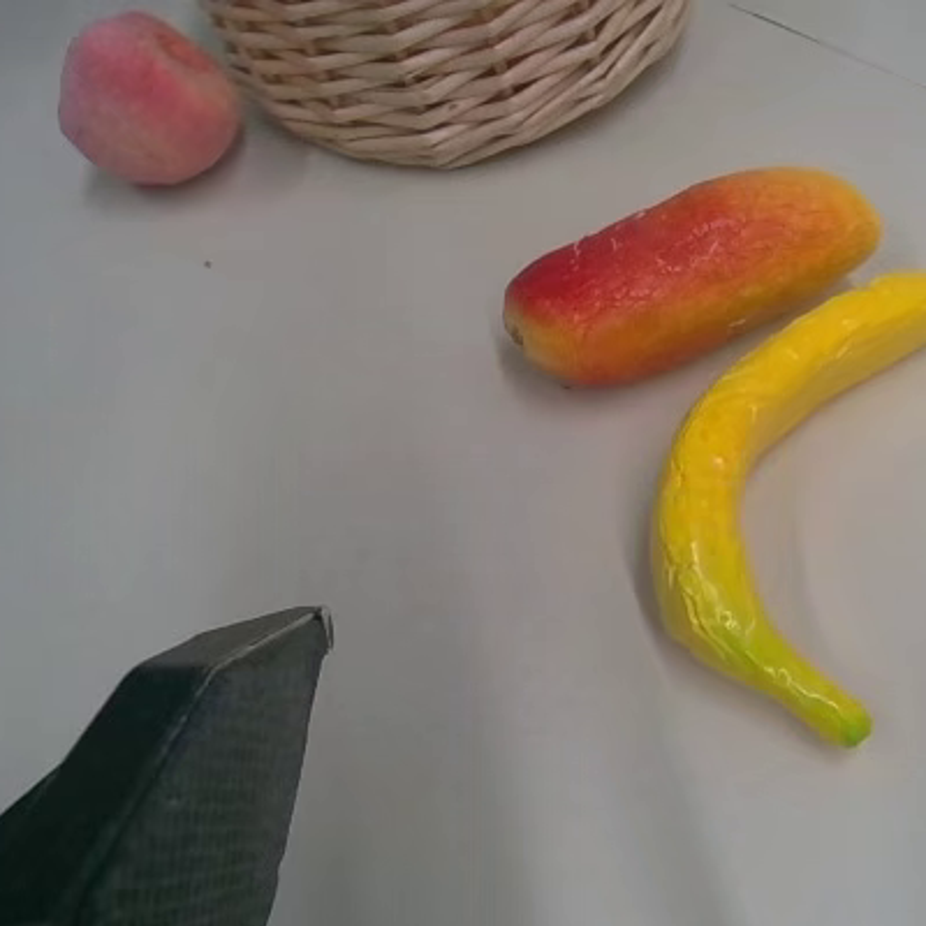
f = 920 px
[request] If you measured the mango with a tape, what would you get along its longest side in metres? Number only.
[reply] 0.109
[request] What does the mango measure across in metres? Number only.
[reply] 0.045
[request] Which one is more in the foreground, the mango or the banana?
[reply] banana
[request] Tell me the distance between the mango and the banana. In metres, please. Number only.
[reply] 0.073
